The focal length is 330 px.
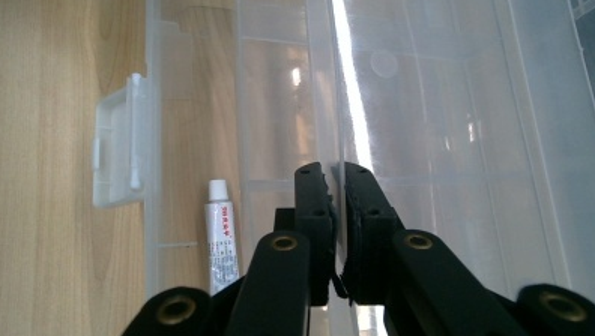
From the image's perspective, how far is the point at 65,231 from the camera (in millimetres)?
232

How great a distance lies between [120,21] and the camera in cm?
27.8

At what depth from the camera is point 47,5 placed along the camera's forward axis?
0.264m

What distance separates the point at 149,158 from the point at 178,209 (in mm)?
100

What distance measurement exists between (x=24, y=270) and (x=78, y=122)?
10.9 centimetres

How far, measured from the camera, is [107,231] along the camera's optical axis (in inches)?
9.45

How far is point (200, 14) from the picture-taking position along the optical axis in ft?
0.985

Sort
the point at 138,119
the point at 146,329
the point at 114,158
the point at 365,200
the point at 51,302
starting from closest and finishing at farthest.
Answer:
the point at 146,329
the point at 365,200
the point at 138,119
the point at 114,158
the point at 51,302

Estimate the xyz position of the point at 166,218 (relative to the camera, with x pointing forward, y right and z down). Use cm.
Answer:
(25.4, -10.2, 3.9)

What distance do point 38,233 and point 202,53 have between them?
187mm

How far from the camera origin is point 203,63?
0.290 metres

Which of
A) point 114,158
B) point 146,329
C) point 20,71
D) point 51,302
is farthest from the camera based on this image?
point 20,71

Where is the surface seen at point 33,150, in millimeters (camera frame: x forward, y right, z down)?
(238, -191, -12)

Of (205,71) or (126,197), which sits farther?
(205,71)

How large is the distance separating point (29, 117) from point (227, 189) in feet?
0.502

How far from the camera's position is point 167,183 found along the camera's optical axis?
259 millimetres

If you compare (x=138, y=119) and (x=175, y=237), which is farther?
(x=175, y=237)

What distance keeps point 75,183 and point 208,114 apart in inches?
4.37

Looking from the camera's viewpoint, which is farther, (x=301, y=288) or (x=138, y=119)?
(x=138, y=119)

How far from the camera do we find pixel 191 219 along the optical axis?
25.9cm

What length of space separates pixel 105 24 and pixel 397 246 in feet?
1.000

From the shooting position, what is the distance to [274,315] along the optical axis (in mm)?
55

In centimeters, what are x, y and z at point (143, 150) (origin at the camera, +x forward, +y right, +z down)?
(16.7, -7.8, -0.9)
